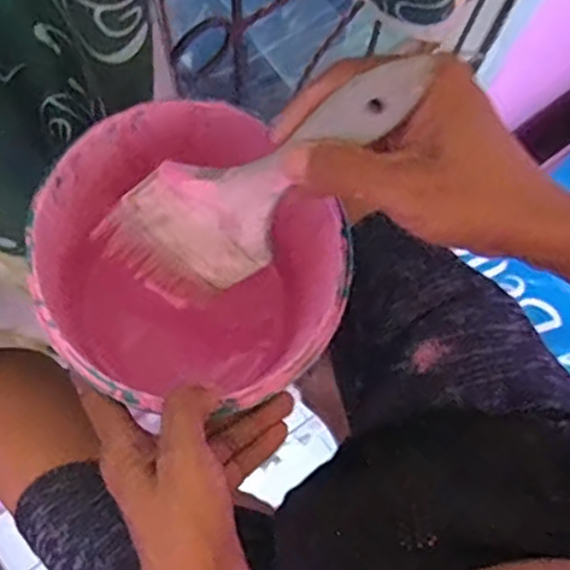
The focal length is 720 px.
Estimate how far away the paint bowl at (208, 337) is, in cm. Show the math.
Edges: (28, 250), (350, 250)
Physical span parallel to the image plane ~ 19.0 cm
Span in pixels = 350 - 28 = 322 px
Distance from the camera = focal length * physical span / span in pixels = 720 * 19.0 / 322 = 42.5 cm
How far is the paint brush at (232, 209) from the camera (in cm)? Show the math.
Edges: (94, 235), (435, 63)
Physical span parallel to the image plane ~ 18.1 cm
Span in pixels = sqrt((435 - 94)**2 + (235 - 63)**2) = 382 px
Distance from the camera = focal length * physical span / span in pixels = 720 * 18.1 / 382 = 34.1 cm
